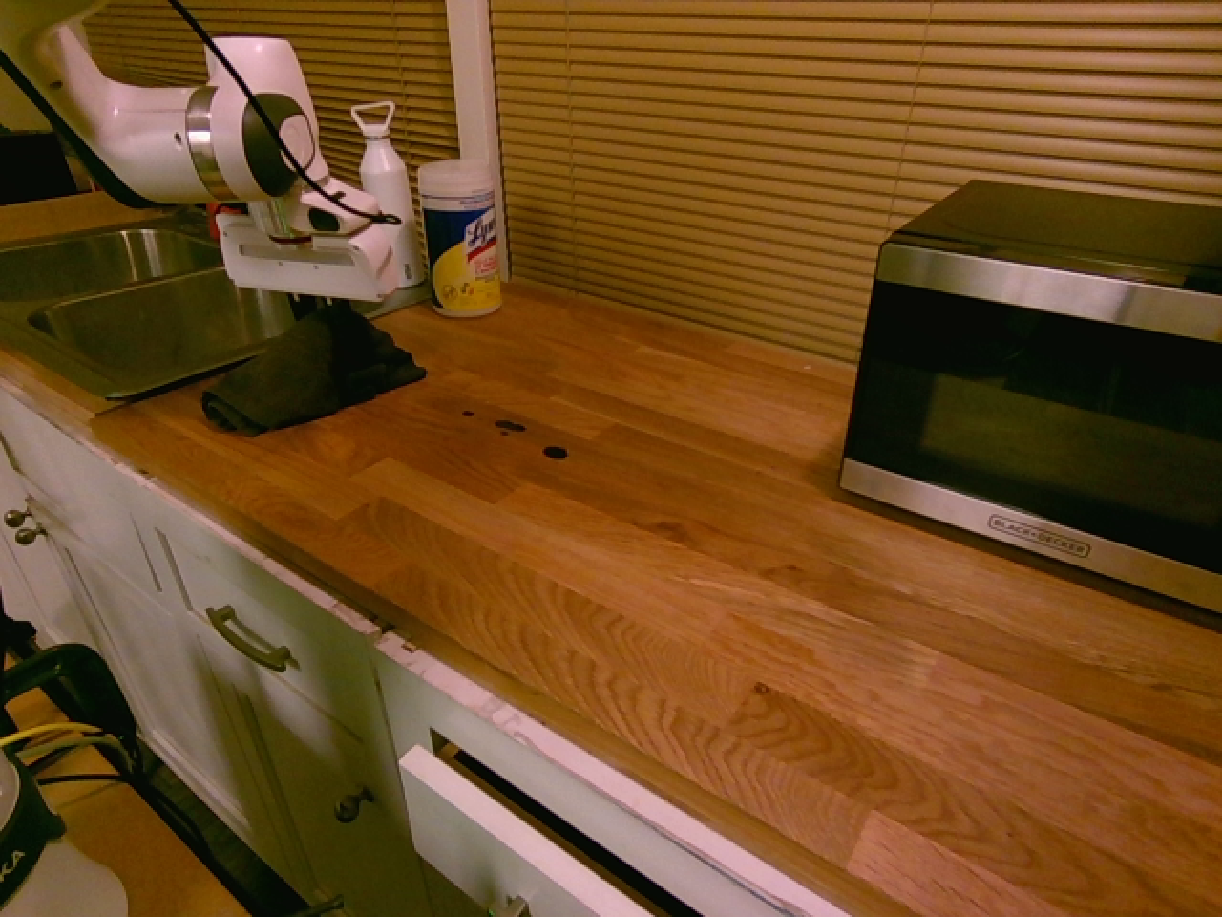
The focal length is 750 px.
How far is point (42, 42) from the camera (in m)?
0.519
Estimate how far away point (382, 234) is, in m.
0.793
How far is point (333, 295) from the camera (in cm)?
82.2
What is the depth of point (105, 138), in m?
0.620
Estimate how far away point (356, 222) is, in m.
0.755
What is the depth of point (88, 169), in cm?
63.7
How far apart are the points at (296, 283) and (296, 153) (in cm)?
18.1
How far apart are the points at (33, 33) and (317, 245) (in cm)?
30.3
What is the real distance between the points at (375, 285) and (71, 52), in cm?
30.3
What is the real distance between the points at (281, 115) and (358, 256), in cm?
15.9
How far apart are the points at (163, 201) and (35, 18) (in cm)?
20.3
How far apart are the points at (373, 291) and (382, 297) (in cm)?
1.1
